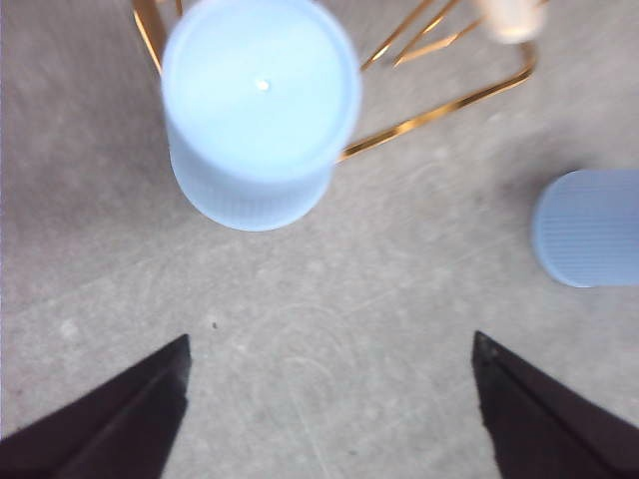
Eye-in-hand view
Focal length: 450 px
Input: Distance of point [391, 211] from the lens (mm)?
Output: Around 303 mm.
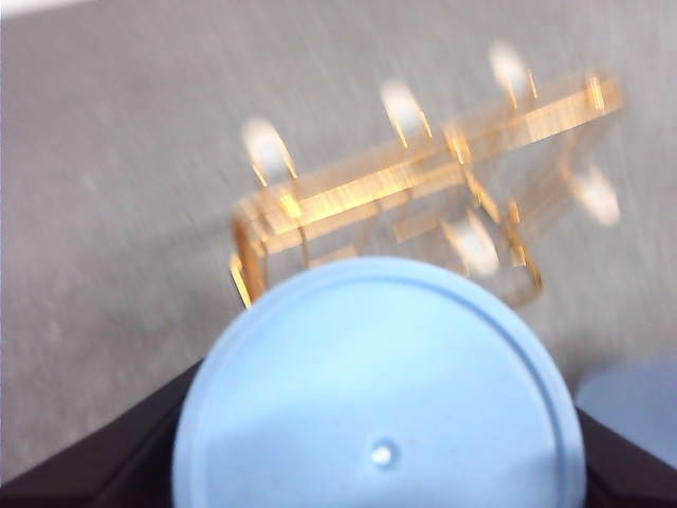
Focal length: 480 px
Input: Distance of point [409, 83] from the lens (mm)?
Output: Around 490 mm.
